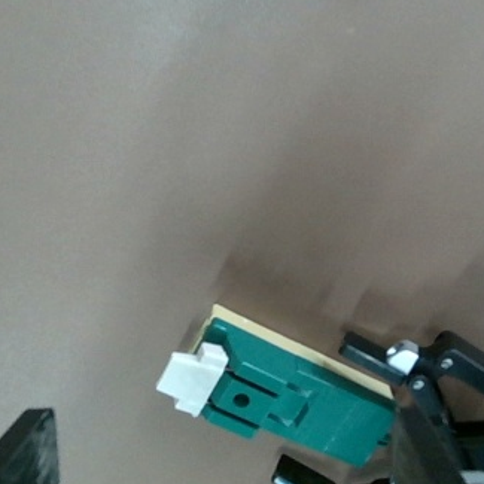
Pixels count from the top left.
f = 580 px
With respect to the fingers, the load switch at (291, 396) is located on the right.
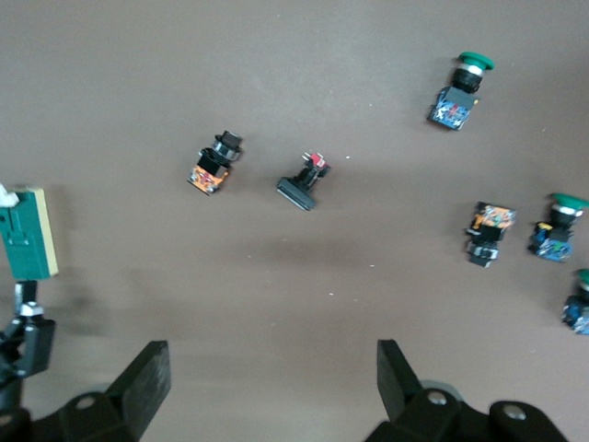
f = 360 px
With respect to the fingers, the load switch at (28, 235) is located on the left.
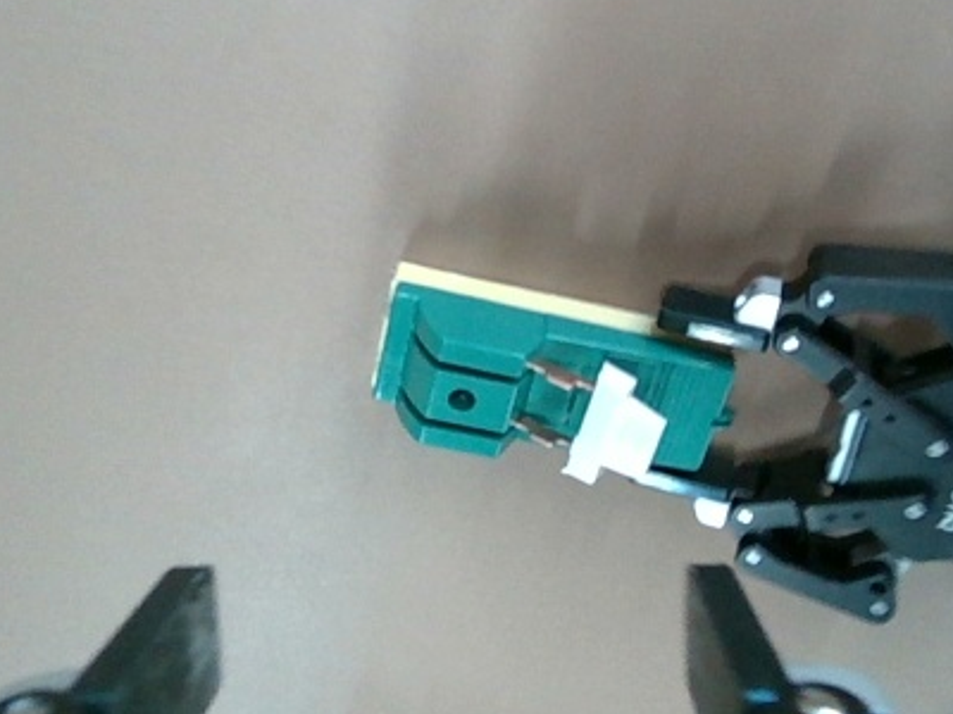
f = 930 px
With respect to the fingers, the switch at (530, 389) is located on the right.
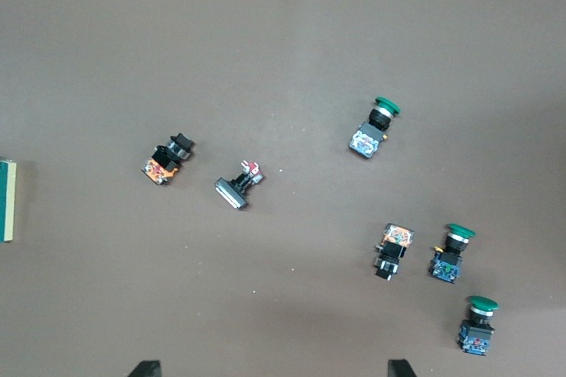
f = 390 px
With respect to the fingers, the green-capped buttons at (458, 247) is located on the right.
